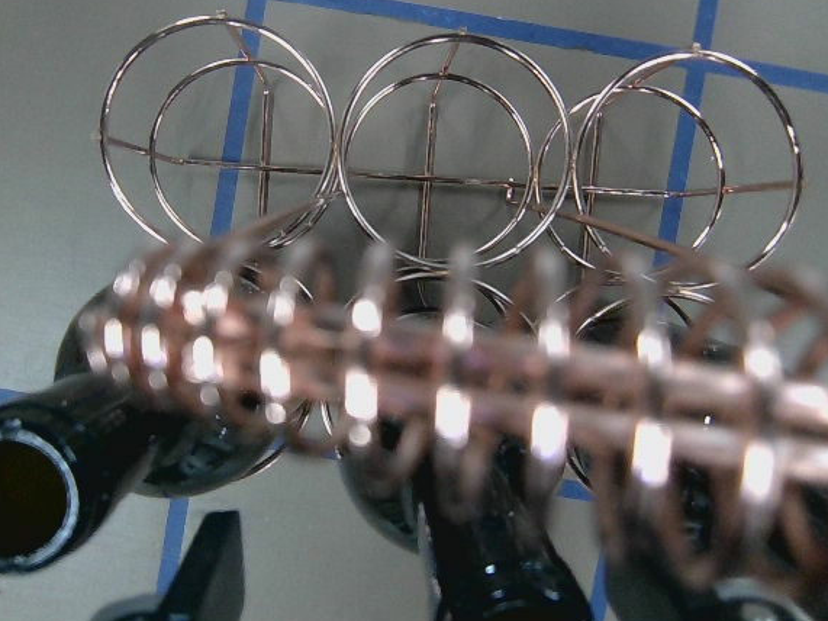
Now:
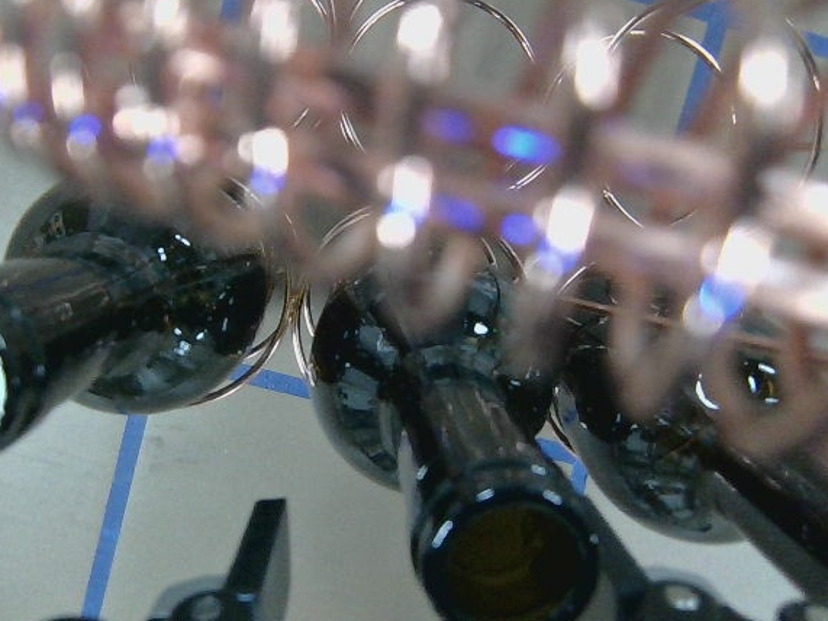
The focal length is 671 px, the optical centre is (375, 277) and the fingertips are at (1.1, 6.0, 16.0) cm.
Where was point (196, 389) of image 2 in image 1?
[236, 469]
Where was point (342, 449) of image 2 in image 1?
[370, 517]
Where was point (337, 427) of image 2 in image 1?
[365, 500]
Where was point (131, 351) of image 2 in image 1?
[176, 442]
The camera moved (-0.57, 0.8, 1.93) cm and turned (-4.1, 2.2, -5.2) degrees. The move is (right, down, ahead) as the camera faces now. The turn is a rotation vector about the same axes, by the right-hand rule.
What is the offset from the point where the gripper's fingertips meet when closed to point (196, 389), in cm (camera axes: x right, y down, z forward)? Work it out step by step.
In image 1: (236, 469)
Lens distortion: small
With the camera's turn undone = (236, 469) rotated by (4.1, -2.2, 5.2) degrees = (197, 405)
Disparity in y = 405 − 389 = 16 px
Pixels from centre = 405 − 277 = 128 px
Depth = (focal length × move down − pixels from centre × move ahead) ÷ disparity = (671 × 0.8 − 128 × 1.93) ÷ 16 = (536.8 − 247.04) ÷ 16 = 289.76 ÷ 16 = 18.1 cm
Right of the camera = (x − centre x) × depth ÷ focal length = (196 − 375) × 18.1 ÷ 671 = -4.8 cm
Down from the camera = (y − centre y) × depth ÷ focal length = (389 − 277) × 18.1 ÷ 671 = 3.0 cm
From the fingertips = (right, down, depth) − fingertips = (-4.8, 3.0, 18.1) − (1.1, 6.0, 16.0) = (-5.9, -3.0, 2.1) cm
Between the fingers? no
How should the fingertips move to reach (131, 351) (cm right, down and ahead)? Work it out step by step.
In image 1: (176, 442)
Lens distortion: small
With the camera's turn undone = (176, 442) rotated by (4.1, -2.2, 5.2) degrees = (139, 374)
Disparity in y = 374 − 351 = 23 px
Pixels from centre = 374 − 277 = 97 px
Depth = (focal length × move down − pixels from centre × move ahead) ÷ disparity = (671 × 0.8 − 97 × 1.93) ÷ 23 = (536.8 − 187.21) ÷ 23 = 349.59 ÷ 23 = 15.2 cm
Right of the camera = (x − centre x) × depth ÷ focal length = (131 − 375) × 15.2 ÷ 671 = -5.5 cm
Down from the camera = (y − centre y) × depth ÷ focal length = (351 − 277) × 15.2 ÷ 671 = 1.7 cm
From the fingertips = (right, down, depth) − fingertips = (-5.5, 1.7, 15.2) − (1.1, 6.0, 16.0) = (-6.6, -4.3, -0.8) cm
Between the fingers? no
